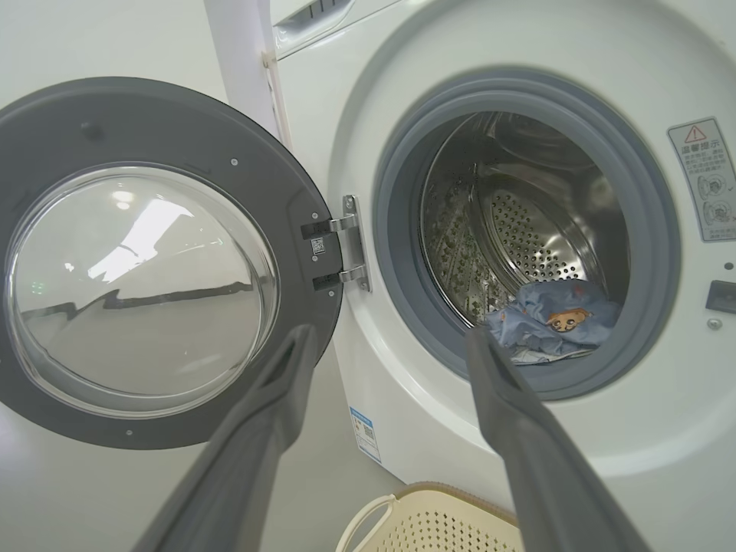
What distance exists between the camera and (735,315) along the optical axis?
0.242m

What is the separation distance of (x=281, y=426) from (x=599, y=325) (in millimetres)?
448

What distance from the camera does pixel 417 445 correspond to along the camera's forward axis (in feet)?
1.832

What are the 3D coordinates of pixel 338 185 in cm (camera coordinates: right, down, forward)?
(-4.1, -12.0, 51.7)

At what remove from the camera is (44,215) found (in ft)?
1.277

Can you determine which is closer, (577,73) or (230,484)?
(230,484)

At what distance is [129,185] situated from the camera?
40.1cm

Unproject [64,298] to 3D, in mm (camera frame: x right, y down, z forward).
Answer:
(-326, 24, 403)

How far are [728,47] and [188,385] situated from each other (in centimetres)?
59.0

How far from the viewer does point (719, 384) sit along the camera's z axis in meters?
0.258

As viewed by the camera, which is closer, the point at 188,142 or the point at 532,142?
the point at 188,142

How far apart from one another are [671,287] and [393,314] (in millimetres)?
325

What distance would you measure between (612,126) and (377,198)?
0.264m

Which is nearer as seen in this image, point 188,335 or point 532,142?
point 188,335

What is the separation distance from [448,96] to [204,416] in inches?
19.41

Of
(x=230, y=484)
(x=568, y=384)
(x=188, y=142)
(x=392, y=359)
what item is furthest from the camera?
(x=392, y=359)

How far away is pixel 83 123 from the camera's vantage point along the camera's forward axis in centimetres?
39.6

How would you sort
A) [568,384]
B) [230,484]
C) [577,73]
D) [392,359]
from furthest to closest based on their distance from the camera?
[392,359], [568,384], [577,73], [230,484]

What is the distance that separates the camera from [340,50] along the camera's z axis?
1.387ft

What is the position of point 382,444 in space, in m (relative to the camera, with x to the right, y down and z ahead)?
(0.025, 0.298, 0.644)

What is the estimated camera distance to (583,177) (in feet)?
1.983

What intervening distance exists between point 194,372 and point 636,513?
515 mm

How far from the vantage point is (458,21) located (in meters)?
0.330
